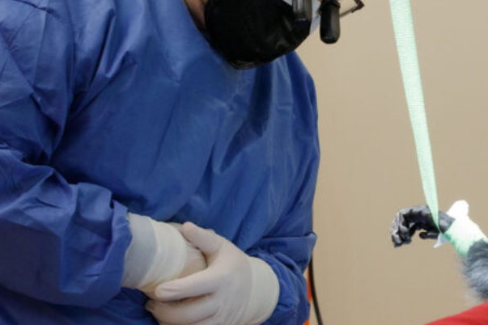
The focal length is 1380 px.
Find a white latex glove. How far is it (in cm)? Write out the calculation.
Pixel: (158, 254)
Edge pixels: (125, 252), (205, 258)
Size in the image = √((205 - 125)² + (258 - 252)²) = 80 px
Physical size ≈ 8.9 cm
Distance = focal length × physical size / size in the image = 1380 × 8.9 / 80 = 153.5 cm
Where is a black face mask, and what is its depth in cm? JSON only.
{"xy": [250, 18], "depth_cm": 160.3}
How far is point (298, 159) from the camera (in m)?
1.772
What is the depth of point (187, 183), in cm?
158.9
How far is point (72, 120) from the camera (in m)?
1.515
